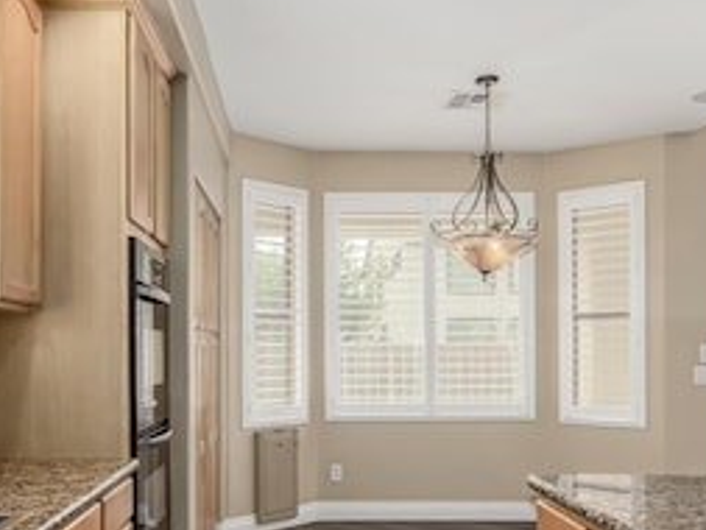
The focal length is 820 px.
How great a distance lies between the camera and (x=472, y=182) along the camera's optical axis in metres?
5.82

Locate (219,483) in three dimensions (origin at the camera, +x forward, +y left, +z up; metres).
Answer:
(4.70, 0.80, -1.31)

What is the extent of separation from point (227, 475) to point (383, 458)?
1.24m

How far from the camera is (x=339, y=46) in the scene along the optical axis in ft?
12.6

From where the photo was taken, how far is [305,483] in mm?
5514

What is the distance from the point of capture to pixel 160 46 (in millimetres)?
3217

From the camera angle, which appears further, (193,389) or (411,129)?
(411,129)

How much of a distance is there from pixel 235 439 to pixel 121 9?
295cm

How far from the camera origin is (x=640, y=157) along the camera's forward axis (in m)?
5.46

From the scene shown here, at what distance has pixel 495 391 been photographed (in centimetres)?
574

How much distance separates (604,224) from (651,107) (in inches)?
38.4

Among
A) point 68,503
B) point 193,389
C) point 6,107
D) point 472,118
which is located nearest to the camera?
point 68,503

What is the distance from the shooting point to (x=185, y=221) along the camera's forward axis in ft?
11.4

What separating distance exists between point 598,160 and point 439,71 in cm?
191

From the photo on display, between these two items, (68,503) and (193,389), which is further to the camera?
(193,389)

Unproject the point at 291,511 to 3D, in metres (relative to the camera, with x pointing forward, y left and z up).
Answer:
(5.28, 0.42, -1.65)

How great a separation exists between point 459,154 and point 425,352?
140 centimetres

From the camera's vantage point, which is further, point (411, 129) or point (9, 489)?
point (411, 129)

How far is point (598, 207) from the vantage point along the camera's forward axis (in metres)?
5.63

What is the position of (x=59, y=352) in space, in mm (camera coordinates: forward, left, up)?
(2583, 958, -290)

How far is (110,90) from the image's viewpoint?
106 inches

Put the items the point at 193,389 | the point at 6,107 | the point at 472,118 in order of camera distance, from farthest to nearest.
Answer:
the point at 472,118, the point at 193,389, the point at 6,107

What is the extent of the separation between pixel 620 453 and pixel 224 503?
258cm
